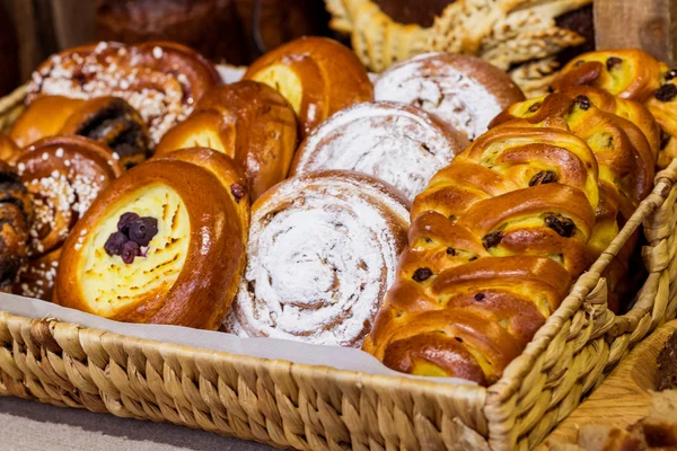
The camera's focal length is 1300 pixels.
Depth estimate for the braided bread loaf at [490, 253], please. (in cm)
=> 65.6 cm or so.
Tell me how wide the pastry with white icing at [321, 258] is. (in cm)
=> Close to 11.0 cm.
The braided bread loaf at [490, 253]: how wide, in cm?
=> Just about 8.7 cm.
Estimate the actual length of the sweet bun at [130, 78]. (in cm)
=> 14.1 cm or so.
